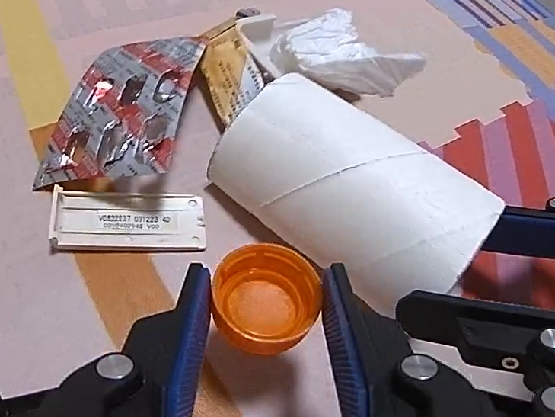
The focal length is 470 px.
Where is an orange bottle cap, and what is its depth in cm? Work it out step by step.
Position in the image: (266, 308)
Edge pixels: (267, 243), (267, 356)
Size in the image = 356 − 243 = 113 px
Actual size ≈ 3.0 cm
Distance from the camera = focal length × actual size / size in the image = 470 × 3.0 / 113 = 12.5 cm
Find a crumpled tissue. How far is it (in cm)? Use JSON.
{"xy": [340, 49], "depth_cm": 20.6}
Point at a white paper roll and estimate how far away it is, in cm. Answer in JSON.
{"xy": [359, 198], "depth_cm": 15.2}
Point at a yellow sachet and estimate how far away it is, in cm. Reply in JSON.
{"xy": [230, 80], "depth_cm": 20.7}
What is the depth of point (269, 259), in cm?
12.5
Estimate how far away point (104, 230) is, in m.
0.161
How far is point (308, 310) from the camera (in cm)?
12.0
